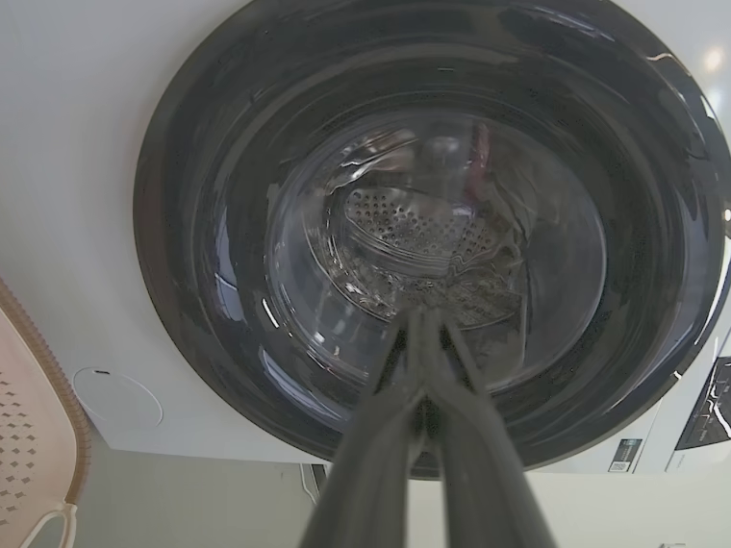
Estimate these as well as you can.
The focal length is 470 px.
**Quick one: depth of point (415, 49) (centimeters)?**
That's 28.6cm.

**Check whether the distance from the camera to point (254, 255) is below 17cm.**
no

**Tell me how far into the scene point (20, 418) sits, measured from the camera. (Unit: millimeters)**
The camera is 421mm from point (20, 418).

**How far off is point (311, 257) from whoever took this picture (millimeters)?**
Close to 429mm.

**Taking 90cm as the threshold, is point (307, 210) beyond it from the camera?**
no

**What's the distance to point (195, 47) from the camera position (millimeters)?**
About 305mm.

